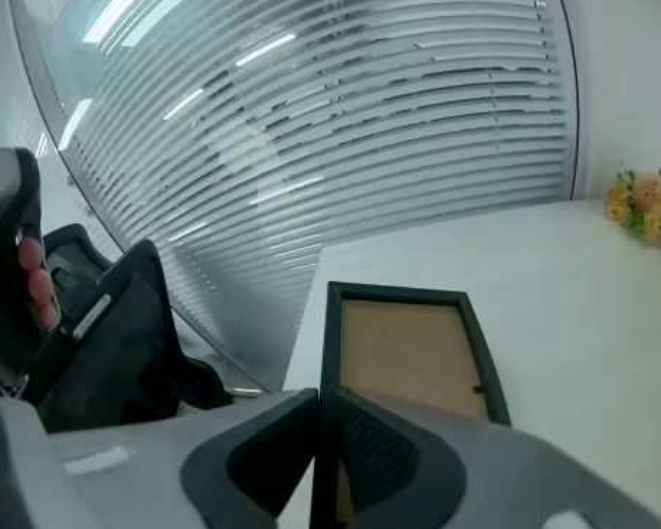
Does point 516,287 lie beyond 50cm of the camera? Nope.
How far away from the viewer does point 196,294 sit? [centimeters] 59.7cm.
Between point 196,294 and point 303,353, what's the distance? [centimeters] 51.9cm.
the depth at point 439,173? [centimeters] 33.6cm.
